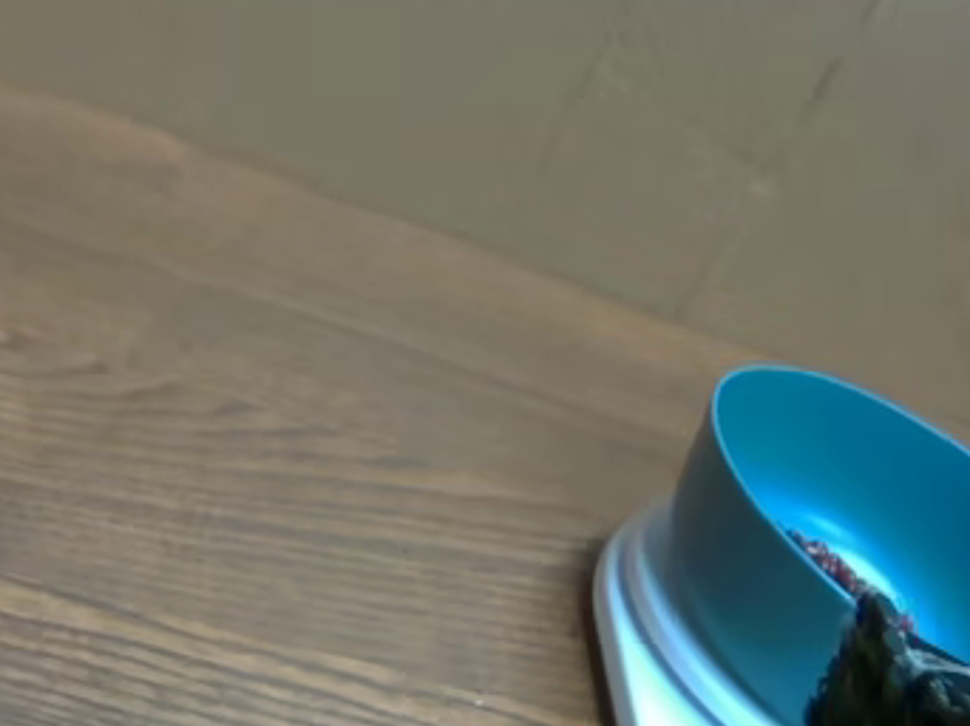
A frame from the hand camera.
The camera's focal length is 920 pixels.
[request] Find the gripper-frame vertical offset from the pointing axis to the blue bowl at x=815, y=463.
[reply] 151 mm down.
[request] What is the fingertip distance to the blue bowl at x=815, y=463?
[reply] 353 mm.
